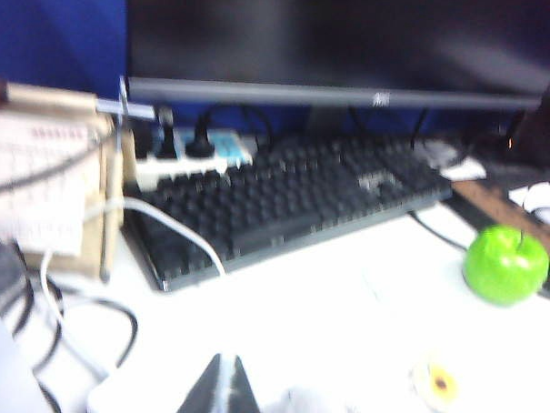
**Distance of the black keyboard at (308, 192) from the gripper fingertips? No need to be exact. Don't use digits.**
forty-one centimetres

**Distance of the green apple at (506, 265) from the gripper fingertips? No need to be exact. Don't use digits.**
forty-two centimetres

